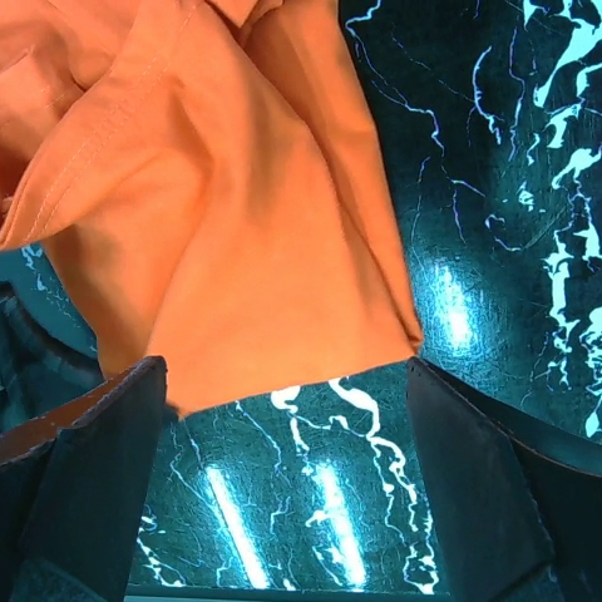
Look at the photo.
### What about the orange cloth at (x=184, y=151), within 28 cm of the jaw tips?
Yes.

